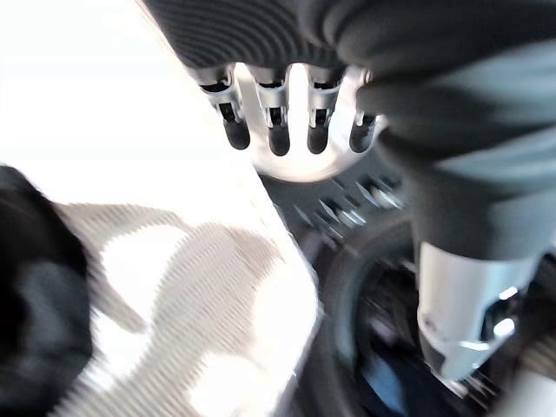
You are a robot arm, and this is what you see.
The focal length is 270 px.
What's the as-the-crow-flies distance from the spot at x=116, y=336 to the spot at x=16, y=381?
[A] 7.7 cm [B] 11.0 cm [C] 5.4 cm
C
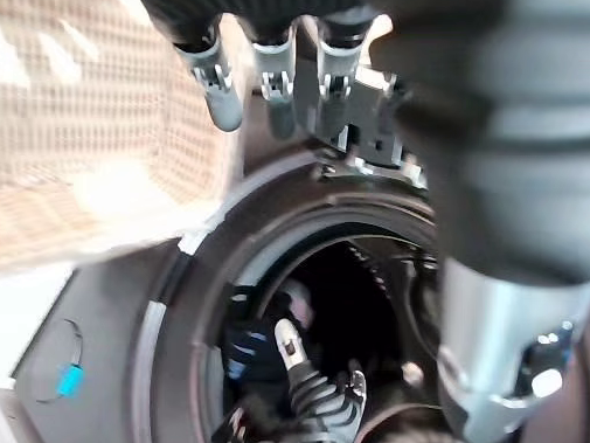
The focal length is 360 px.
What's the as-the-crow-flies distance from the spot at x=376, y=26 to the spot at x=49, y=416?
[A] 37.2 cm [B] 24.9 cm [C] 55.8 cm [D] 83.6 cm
C
